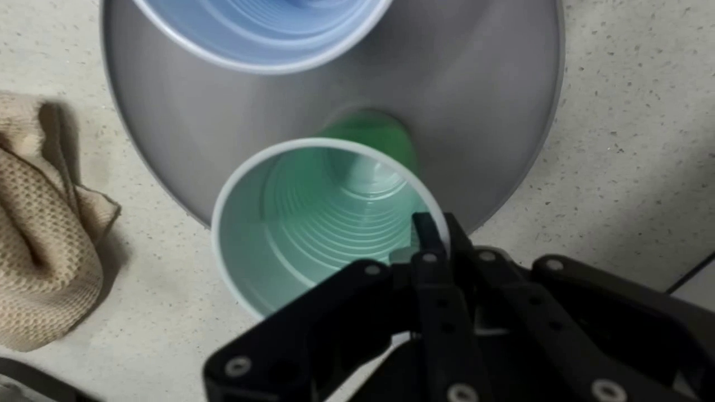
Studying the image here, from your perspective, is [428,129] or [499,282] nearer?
[499,282]

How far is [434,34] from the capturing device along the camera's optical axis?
23.2 cm

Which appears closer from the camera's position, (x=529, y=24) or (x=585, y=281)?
(x=585, y=281)

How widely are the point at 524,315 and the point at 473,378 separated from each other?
2.5cm

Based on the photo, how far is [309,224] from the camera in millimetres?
219

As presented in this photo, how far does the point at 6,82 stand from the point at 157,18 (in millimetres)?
225

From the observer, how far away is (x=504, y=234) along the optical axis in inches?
11.63

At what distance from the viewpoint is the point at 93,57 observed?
0.846 feet

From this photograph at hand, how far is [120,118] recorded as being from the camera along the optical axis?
256 millimetres

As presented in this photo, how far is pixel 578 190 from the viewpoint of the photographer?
275 mm

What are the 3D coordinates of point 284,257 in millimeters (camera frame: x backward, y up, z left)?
(-196, -30, 37)

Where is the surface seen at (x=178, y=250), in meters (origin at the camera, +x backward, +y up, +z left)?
(-0.326, -0.044, 0.146)

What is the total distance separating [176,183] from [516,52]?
9.19 inches

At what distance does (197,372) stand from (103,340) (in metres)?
0.092

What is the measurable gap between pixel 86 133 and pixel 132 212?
6.5 cm

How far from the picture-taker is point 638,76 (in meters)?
0.238

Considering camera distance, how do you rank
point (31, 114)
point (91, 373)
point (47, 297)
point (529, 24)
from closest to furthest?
point (529, 24)
point (31, 114)
point (47, 297)
point (91, 373)

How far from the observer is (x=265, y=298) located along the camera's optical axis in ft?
0.580

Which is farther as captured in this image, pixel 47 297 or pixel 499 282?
pixel 47 297

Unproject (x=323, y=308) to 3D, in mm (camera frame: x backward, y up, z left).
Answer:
(-101, -28, 9)

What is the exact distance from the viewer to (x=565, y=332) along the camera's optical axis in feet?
0.277

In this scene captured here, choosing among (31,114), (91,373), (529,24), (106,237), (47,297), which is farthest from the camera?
(91,373)
